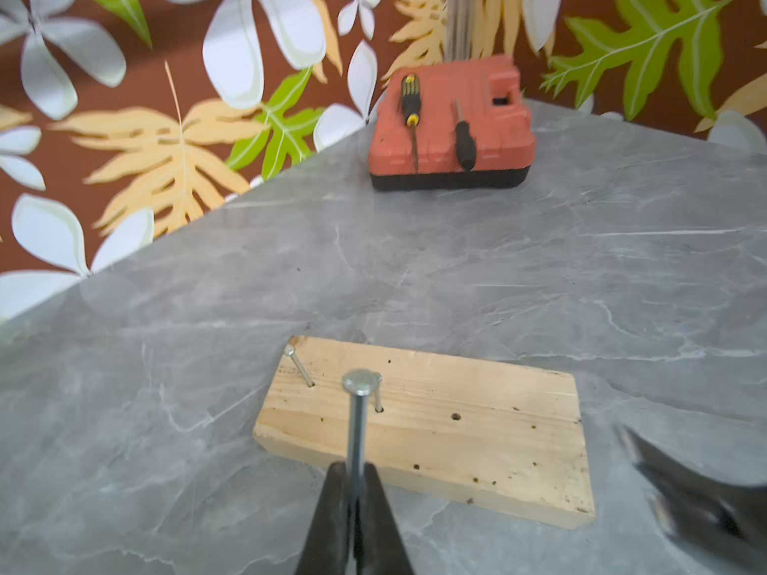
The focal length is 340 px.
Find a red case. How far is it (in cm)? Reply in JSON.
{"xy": [479, 81], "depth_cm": 47.3}
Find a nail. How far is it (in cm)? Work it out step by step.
Pixel: (290, 351)
Opposite edges: (286, 346), (309, 387)
Apparent size = sqrt((309 - 286)**2 + (387 - 346)**2) = 47 px
Actual size ~ 3.7 cm
Distance = focal length * actual size / apparent size = 340 * 3.7 / 47 = 26.8 cm
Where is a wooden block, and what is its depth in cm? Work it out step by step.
Pixel: (476, 434)
Opposite edges: (272, 382), (586, 455)
Apparent size = sqrt((586 - 272)**2 + (455 - 382)**2) = 322 px
Actual size ~ 20.0 cm
Distance = focal length * actual size / apparent size = 340 * 20.0 / 322 = 21.1 cm
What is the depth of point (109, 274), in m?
0.439
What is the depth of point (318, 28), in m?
0.490
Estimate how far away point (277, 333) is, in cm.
32.9
